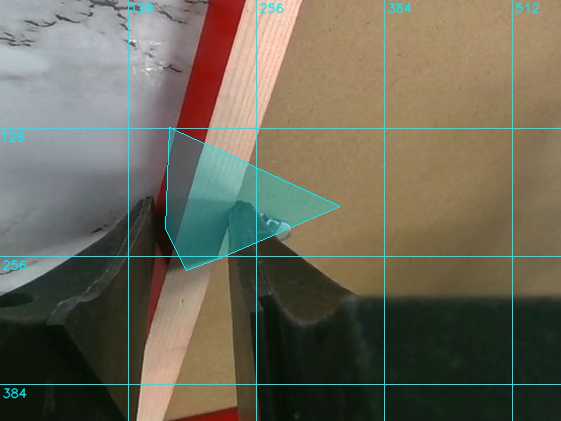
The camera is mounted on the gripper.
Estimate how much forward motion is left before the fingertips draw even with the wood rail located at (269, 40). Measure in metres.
Roughly 0.021m.

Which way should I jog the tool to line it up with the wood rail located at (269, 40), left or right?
Right.

